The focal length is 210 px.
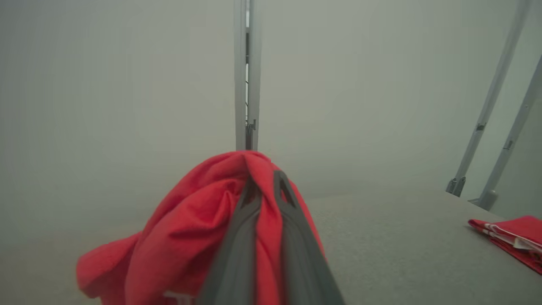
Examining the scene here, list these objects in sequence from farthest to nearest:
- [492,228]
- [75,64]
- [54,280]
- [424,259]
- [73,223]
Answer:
[73,223] → [75,64] → [492,228] → [424,259] → [54,280]

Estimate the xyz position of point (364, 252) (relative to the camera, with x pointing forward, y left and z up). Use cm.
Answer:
(32.9, -15.2, -14.5)

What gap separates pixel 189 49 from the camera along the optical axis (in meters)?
0.532

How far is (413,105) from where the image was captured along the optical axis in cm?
77.2

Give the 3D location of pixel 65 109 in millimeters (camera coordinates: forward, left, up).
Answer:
(509, 523, 134)

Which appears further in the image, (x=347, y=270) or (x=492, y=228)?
(x=492, y=228)

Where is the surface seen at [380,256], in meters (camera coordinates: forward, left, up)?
(0.320, -0.172, -0.149)

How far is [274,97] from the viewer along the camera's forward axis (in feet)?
2.125

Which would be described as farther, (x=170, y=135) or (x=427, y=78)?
(x=427, y=78)

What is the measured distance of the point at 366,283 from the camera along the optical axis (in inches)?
10.84

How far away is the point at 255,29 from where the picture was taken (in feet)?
1.844

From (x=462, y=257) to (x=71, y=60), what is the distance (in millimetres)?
899

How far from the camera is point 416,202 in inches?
19.66

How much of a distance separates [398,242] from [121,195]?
73.7cm

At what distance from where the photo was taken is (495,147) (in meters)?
0.858

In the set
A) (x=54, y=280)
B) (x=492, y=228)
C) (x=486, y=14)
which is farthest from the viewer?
(x=486, y=14)

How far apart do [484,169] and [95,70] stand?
150.1 cm

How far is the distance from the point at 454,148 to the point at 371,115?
0.490m

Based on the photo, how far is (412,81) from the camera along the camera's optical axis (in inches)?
28.79

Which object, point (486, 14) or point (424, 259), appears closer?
point (424, 259)

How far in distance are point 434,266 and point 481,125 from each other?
94.7cm

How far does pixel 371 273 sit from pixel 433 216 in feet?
0.854

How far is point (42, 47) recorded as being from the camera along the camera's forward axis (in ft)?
1.470
